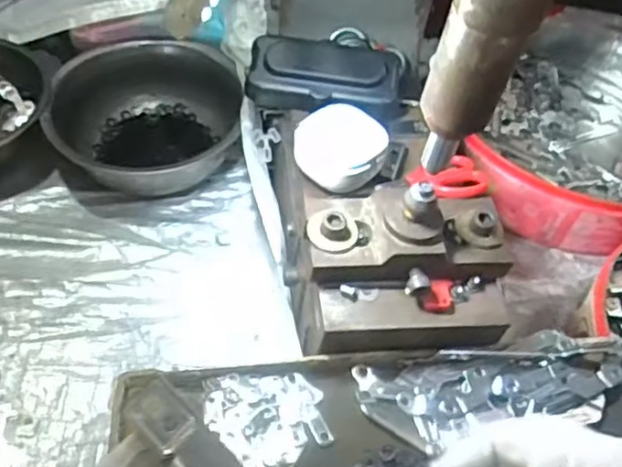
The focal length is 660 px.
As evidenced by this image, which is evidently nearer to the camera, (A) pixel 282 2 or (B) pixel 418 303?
(B) pixel 418 303

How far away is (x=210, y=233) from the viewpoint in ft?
1.743

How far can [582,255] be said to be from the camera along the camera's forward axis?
558mm

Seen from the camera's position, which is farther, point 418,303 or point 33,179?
point 33,179

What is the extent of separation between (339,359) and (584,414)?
143 mm

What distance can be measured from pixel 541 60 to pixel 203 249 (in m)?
0.406

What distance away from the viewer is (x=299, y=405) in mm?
377

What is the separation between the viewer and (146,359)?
0.453 m

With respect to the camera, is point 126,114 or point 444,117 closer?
point 444,117

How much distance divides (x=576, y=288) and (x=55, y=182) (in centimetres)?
43.0

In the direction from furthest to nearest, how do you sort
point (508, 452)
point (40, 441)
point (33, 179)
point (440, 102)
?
point (33, 179), point (40, 441), point (440, 102), point (508, 452)

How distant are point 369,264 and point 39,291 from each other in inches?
9.89

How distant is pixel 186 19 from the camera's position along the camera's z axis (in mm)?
584

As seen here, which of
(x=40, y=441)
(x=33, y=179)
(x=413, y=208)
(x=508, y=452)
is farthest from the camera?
(x=33, y=179)

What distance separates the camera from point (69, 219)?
517 mm

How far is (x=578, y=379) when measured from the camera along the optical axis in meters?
0.395

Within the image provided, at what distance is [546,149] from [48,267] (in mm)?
450

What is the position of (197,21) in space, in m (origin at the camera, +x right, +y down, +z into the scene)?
(-0.101, -0.187, 0.584)

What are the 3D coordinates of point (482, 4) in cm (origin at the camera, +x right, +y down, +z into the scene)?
(6.7, -8.9, 26.2)

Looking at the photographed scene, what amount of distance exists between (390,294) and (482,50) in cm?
15.8

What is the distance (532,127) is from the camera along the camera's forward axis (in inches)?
25.43

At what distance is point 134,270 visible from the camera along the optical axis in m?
0.490

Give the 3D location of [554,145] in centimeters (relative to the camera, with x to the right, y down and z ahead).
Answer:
(23.1, -8.4, 64.0)
